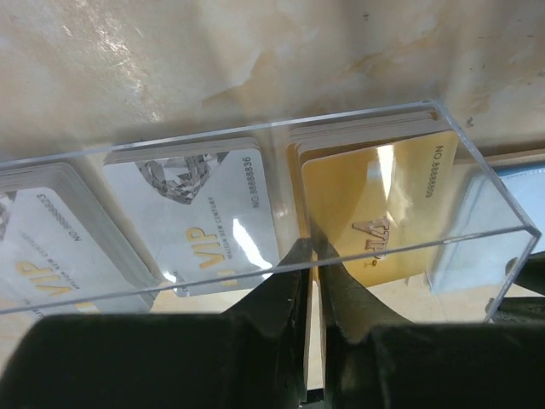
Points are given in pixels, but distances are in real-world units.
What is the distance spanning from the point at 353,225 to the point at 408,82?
56 millimetres

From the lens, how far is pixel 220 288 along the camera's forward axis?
197mm

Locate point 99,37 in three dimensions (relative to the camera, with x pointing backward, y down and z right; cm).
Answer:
(-10.9, -4.7, -4.8)

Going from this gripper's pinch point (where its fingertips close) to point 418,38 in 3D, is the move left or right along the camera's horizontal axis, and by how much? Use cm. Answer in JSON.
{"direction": "right", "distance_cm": 2.9}

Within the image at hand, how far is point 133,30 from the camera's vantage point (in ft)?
0.35

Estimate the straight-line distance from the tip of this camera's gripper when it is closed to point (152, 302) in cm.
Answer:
9.5

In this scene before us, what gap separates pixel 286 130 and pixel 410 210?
2.28 inches

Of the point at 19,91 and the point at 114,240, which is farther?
the point at 114,240

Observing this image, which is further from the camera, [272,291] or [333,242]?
[333,242]

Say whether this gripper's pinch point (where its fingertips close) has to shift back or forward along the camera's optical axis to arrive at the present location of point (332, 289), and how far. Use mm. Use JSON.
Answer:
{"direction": "back", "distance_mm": 54}

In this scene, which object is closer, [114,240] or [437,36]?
[437,36]

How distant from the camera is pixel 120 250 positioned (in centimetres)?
17.0

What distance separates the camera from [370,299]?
0.281 ft

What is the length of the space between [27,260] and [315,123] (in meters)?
0.13

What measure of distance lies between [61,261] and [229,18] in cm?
12.2

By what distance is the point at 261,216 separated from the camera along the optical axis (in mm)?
158

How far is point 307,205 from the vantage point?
13.2cm

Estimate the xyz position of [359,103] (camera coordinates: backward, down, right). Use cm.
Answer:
(-12.7, -3.6, 3.1)

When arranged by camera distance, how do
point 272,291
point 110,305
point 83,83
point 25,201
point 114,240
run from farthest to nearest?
point 110,305
point 114,240
point 25,201
point 83,83
point 272,291

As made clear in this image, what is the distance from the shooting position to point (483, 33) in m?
0.11

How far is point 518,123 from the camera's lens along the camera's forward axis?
0.443ft

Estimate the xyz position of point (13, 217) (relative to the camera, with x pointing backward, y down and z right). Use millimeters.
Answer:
(-145, 5, -95)

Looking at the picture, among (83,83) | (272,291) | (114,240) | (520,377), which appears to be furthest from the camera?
(114,240)

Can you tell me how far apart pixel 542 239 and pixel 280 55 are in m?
0.17

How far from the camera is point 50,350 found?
1.35 inches

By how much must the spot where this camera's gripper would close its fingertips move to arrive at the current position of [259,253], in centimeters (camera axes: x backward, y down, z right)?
(-2.6, 0.4, -2.3)

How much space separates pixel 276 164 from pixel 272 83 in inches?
1.35
